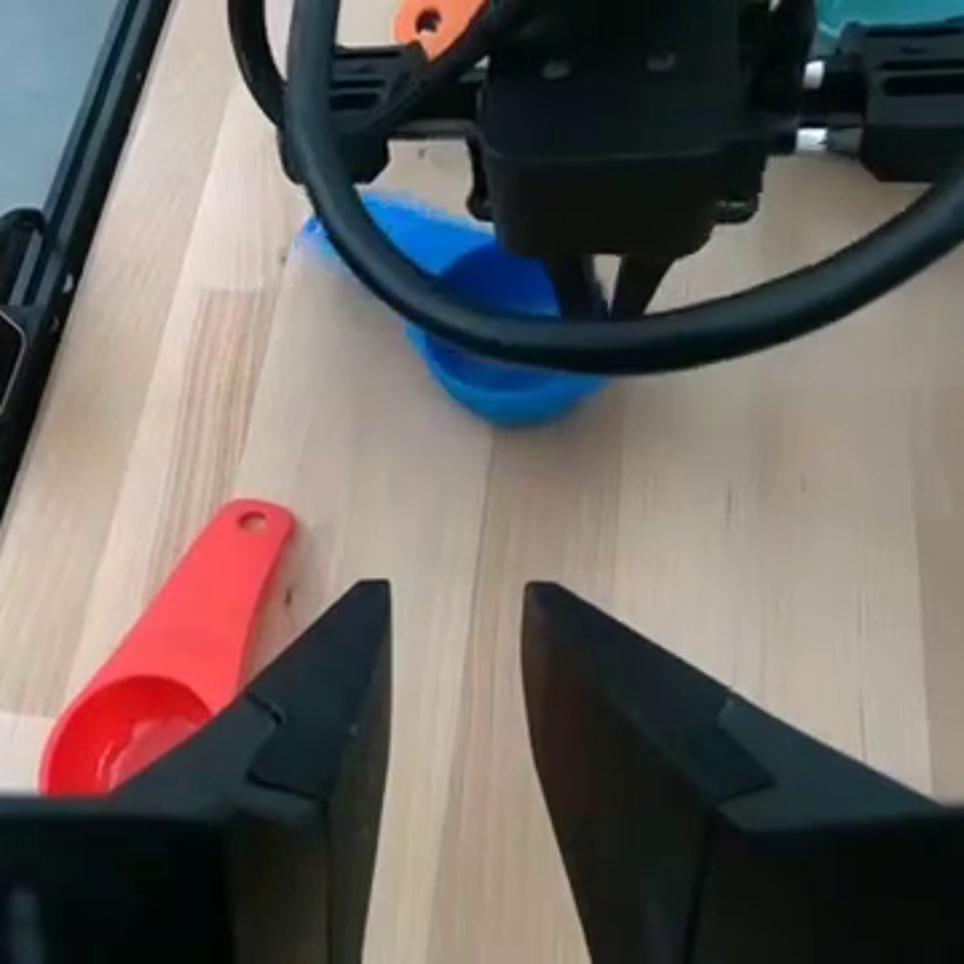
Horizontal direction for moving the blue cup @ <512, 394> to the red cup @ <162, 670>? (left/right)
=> Left
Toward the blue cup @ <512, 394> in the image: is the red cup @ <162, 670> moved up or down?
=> Up
